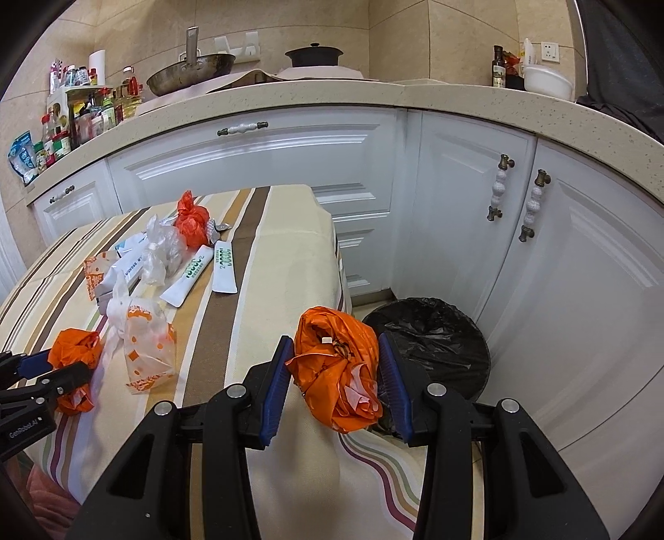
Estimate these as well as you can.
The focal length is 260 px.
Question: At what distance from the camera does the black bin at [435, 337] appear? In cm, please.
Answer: 52.6 cm or so.

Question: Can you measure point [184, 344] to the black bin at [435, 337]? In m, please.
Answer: 0.500 m or so.

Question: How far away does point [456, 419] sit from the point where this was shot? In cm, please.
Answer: Its depth is about 6.1 cm.

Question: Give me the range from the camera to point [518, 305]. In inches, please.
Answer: It's about 14.3 in away.

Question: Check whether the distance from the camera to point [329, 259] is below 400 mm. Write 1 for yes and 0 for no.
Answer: 1

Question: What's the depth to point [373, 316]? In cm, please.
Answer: The depth is 50.8 cm.

